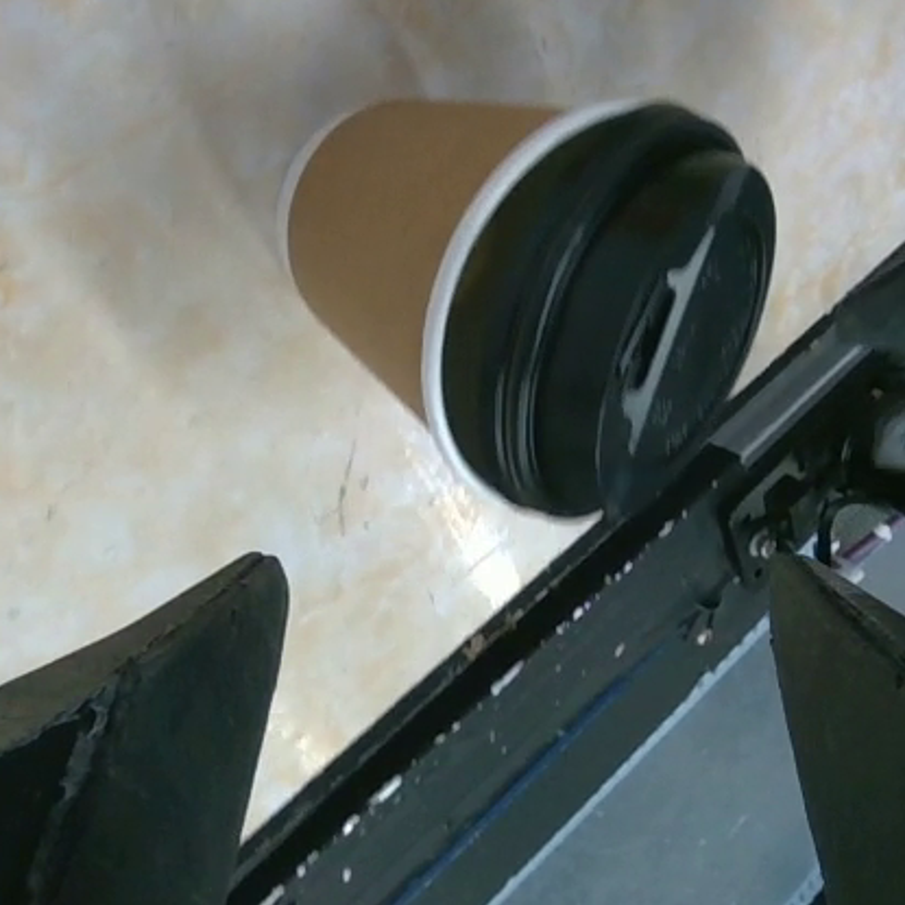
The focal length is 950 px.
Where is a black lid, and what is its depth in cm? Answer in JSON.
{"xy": [607, 304], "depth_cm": 16.5}
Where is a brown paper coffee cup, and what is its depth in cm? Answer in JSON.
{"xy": [395, 169], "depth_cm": 19.8}
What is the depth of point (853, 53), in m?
0.36
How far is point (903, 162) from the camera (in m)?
0.42
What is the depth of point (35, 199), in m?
0.20
